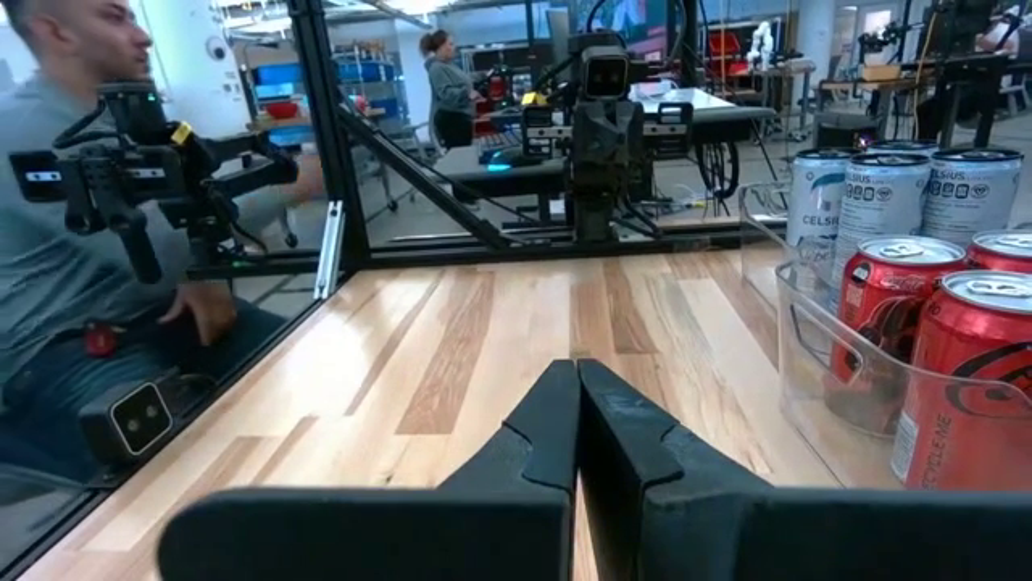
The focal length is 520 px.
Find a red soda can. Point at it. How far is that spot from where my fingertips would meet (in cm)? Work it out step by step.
Where the fingertips would meet: pixel (577, 382), depth ≈ 10.9 cm
Red soda can: pixel (897, 267), depth ≈ 30.4 cm
Forward = object depth − fingertip depth = 30.4 − 10.9 = 19.5 cm
Right of the fingertips ≈ 20.7 cm
Down from the fingertips ≈ -3.4 cm
Distance = √(forward² + right² + down²) = √(19.5² + 20.7² + (-3.4)²) = 28.6 cm
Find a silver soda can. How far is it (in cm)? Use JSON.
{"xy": [887, 176], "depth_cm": 39.7}
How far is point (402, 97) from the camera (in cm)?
418.4
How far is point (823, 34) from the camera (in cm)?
432.8
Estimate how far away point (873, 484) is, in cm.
31.1
